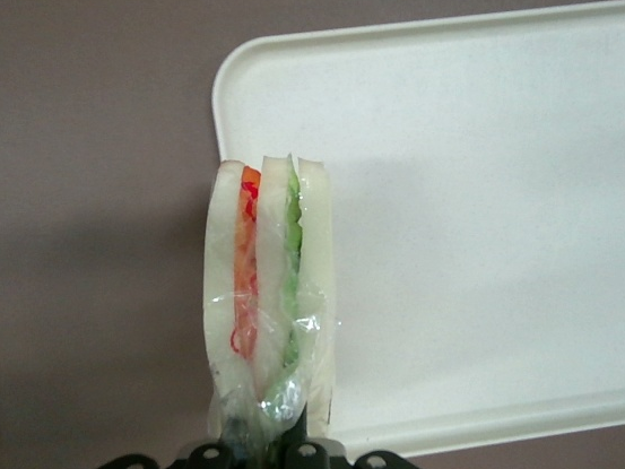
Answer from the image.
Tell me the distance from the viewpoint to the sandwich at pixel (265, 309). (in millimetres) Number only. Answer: 138
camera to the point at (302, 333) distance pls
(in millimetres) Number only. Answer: 138
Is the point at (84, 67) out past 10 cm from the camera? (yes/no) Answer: Yes.
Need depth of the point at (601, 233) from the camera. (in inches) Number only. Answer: 10.8
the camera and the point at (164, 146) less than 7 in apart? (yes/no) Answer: No.
